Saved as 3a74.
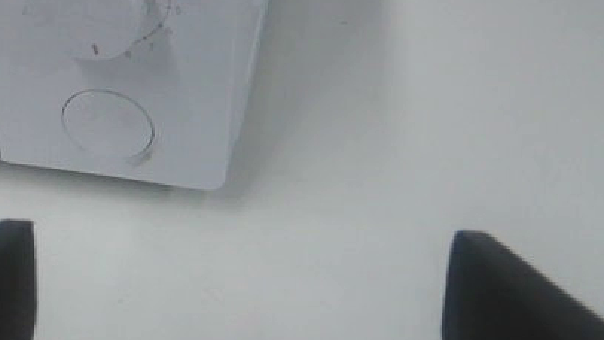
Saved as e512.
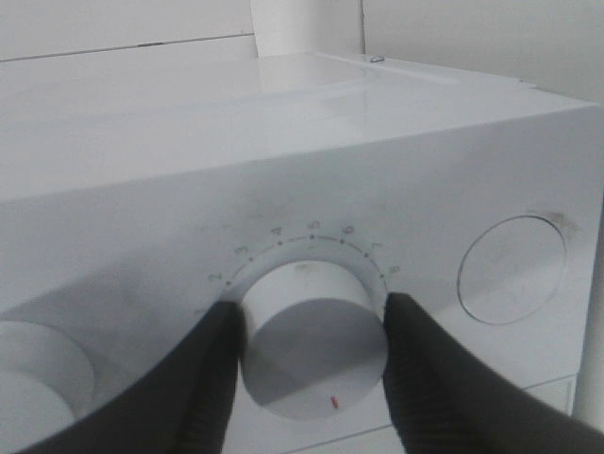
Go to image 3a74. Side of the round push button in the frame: left.
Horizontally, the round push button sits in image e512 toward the right.
